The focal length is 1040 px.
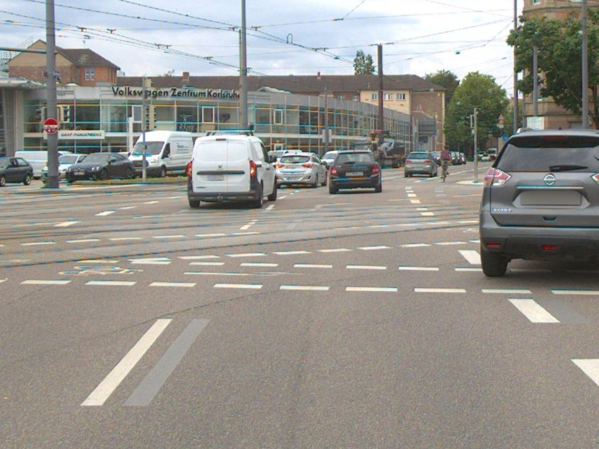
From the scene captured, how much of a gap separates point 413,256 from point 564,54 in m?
54.8

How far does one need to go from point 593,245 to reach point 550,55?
2404 inches

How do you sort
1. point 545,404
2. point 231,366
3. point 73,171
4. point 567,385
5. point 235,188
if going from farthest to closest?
1. point 73,171
2. point 235,188
3. point 231,366
4. point 567,385
5. point 545,404

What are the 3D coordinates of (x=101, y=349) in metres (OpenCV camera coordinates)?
(-1.44, 0.87, 7.81)

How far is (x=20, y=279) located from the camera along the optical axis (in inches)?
455

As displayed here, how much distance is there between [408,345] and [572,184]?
361 cm

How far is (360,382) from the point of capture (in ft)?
22.6

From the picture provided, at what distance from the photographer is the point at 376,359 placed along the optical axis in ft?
24.4

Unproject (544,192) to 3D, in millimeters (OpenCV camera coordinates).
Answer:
(2588, -320, 10843)

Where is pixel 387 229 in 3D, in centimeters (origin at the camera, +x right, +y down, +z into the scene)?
(153, 8, 1797)

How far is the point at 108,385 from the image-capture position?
671cm

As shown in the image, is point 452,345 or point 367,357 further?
point 452,345

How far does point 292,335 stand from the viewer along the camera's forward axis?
8.39 meters

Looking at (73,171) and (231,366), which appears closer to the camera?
(231,366)

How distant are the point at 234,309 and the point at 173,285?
167 centimetres

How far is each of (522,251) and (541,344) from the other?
3087 millimetres

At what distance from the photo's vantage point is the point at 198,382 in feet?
22.6

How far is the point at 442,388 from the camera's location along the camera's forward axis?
21.7ft

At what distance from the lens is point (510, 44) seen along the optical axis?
69895 mm

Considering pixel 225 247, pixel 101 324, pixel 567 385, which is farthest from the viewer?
pixel 225 247

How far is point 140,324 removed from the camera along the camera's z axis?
29.3ft

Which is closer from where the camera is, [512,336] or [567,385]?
[567,385]

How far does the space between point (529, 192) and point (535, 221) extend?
314mm
